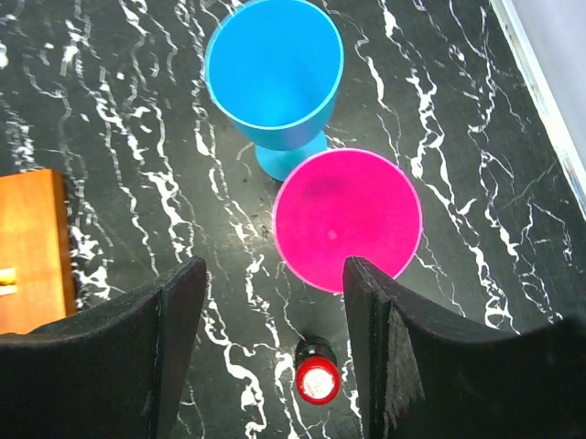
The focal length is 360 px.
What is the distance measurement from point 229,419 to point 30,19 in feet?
1.582

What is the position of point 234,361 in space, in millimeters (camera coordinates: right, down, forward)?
(-58, 137, 356)

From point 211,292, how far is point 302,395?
0.455 ft

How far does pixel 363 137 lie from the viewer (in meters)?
0.374

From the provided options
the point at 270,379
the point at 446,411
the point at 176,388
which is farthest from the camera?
the point at 270,379

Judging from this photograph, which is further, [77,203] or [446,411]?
[77,203]

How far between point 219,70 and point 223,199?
0.538 ft

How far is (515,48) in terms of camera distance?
1.246 feet

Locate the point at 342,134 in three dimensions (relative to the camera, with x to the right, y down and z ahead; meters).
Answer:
(0.051, -0.092, 0.375)

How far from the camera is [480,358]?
47 mm

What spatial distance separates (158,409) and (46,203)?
1.141ft

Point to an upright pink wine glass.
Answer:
(348,219)

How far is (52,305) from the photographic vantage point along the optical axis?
0.347m

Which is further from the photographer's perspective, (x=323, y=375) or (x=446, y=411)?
(x=323, y=375)

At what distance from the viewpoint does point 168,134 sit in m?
0.381

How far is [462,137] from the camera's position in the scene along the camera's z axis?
1.216ft

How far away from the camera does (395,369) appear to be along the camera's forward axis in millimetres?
80

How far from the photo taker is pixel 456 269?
358mm

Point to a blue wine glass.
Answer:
[273,69]
